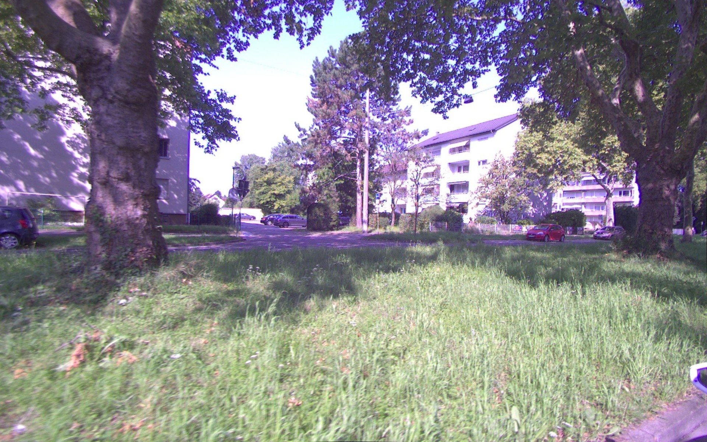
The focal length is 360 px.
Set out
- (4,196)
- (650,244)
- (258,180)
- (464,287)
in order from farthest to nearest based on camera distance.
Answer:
(258,180) → (4,196) → (650,244) → (464,287)

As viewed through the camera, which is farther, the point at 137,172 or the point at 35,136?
the point at 35,136

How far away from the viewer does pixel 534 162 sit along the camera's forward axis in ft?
127

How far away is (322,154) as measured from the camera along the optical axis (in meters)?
31.9

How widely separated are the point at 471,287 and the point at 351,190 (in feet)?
97.2

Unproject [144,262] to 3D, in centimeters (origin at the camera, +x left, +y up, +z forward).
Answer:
(271, -48, 466)

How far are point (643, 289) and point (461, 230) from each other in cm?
2330

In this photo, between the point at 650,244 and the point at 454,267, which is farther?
the point at 650,244

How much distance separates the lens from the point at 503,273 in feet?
19.8

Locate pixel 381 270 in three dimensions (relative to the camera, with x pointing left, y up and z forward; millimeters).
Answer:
(-489, -881, 7087)

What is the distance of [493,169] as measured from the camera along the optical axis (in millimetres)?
38490

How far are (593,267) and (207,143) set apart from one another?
59.9 ft

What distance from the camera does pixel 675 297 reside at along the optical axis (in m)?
5.08

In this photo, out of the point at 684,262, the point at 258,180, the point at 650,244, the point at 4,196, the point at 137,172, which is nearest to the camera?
the point at 137,172

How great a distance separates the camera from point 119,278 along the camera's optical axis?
172 inches

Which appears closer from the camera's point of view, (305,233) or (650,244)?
(650,244)

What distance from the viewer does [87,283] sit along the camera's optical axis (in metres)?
4.13

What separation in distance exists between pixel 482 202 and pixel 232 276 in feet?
150

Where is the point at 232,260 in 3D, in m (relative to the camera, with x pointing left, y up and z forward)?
(2.25, -0.65, 6.61)

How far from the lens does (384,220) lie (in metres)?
31.6

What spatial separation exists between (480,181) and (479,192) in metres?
1.30

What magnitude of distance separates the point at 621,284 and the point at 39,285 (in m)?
8.17

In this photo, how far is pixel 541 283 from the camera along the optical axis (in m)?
5.64
